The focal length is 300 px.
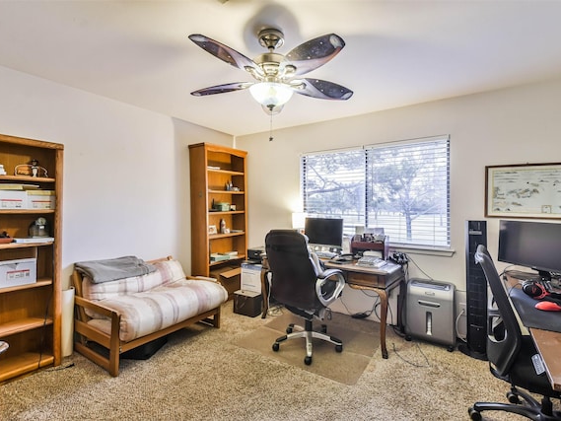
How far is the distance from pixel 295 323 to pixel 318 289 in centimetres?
103

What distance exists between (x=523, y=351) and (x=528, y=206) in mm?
1481

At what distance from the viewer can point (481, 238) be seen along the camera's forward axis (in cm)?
251

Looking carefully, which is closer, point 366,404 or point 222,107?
point 366,404

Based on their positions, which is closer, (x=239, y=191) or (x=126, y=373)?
(x=126, y=373)

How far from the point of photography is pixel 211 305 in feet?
9.83

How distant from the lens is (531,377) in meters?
1.44

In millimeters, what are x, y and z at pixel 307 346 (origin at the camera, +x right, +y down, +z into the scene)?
(231, 1161, 2530)

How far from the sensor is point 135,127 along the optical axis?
132 inches

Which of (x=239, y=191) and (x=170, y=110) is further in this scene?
(x=239, y=191)

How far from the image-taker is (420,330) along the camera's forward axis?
2.75 m

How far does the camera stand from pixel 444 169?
2960 millimetres

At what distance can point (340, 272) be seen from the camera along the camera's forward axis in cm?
263

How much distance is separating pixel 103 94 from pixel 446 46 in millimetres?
3016

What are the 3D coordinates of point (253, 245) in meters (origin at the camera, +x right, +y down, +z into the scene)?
(-0.39, 0.51, 4.43)

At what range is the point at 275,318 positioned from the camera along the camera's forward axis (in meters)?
3.43

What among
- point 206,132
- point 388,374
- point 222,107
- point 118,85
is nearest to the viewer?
point 388,374

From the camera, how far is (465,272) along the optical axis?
2.71 metres

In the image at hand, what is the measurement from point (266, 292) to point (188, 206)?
1526 mm

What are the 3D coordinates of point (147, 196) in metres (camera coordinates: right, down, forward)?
(-1.52, -0.16, 3.49)

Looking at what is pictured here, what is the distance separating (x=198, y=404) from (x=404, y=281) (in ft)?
7.06

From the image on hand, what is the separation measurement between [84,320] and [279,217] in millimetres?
2430

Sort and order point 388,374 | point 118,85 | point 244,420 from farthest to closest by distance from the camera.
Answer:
point 118,85, point 388,374, point 244,420
